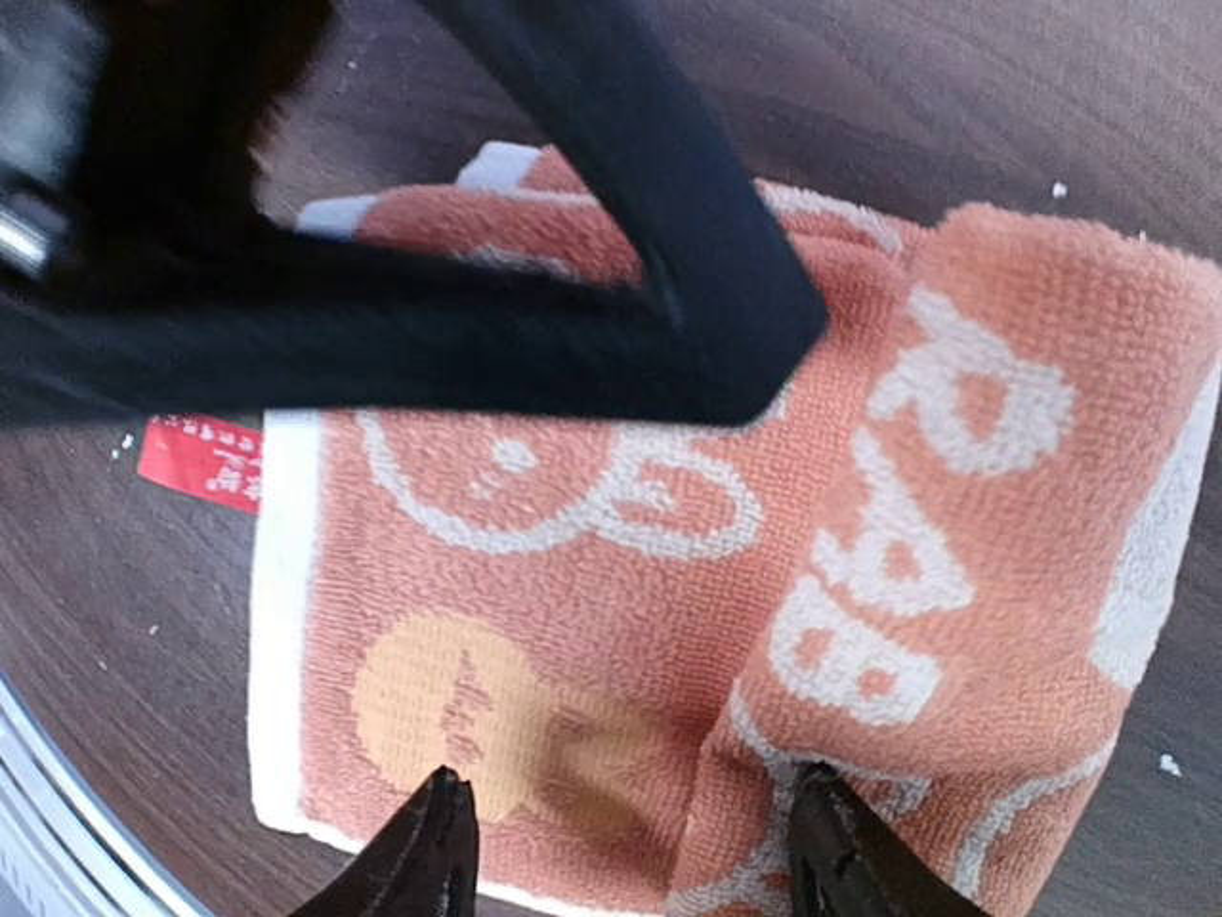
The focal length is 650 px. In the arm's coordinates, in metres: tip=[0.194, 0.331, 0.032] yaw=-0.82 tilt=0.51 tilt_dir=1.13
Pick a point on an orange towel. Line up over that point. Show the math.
Orange towel: pixel (905, 581)
Where the gripper would land: (643, 775)
Offset right in the picture ≈ 0.038 m
Offset up in the picture ≈ 0.037 m
Picture right, in the arm's axes = (cos(yaw), sin(yaw)) = (cos(-0.82), sin(-0.82)) = (0.682, -0.731)
Picture up, in the arm's axes = (-sin(yaw), cos(yaw)) = (0.731, 0.682)
Move = offset right × picture right + offset up × picture up = 0.038 × (0.682, -0.731) + 0.037 × (0.731, 0.682) = (0.053, -0.003) m
Target = tip + move = (0.194, 0.331) + (0.053, -0.003) = (0.247, 0.328) m
Distance to move = √(0.053² + (-0.003)²) = 0.053 m
Lined up before moving (within 0.02 m)? 0.053 ≥ 0.02, so no
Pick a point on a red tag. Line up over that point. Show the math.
Red tag: pixel (201, 457)
Where the gripper would land: (643, 775)
Offset right in the picture ≈ -0.094 m
Offset up in the picture ≈ 0.058 m
Picture right, in the arm's axes = (cos(yaw), sin(yaw)) = (cos(-0.82), sin(-0.82)) = (0.682, -0.731)
Picture up, in the arm's axes = (-sin(yaw), cos(yaw)) = (0.731, 0.682)
Move = offset right × picture right + offset up × picture up = -0.094 × (0.682, -0.731) + 0.058 × (0.731, 0.682) = (-0.022, 0.108) m
Target = tip + move = (0.194, 0.331) + (-0.022, 0.108) = (0.172, 0.439) m
Distance to move = √((-0.022)² + 0.108²) = 0.110 m
Lined up before moving (within 0.02 m)? 0.110 ≥ 0.02, so no
